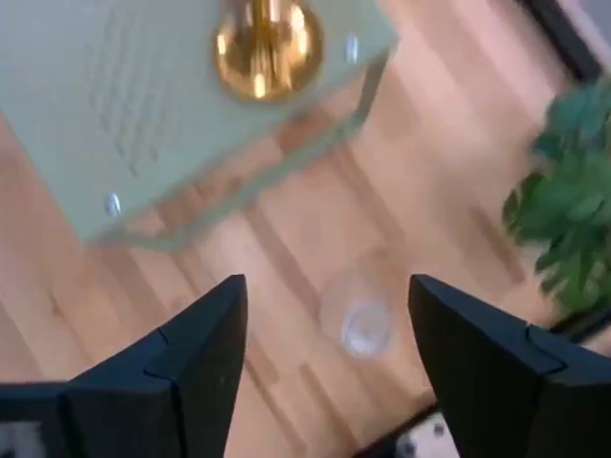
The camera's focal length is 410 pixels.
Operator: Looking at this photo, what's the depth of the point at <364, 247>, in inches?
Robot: Around 16in.
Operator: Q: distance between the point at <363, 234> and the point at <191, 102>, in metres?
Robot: Close to 0.21m.
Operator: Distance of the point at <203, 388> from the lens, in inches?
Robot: About 3in from the camera.
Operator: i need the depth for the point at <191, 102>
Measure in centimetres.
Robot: That's 25cm.
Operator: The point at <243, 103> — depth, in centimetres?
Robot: Somewhere near 25cm.
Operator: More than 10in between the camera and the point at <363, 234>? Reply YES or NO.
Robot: YES
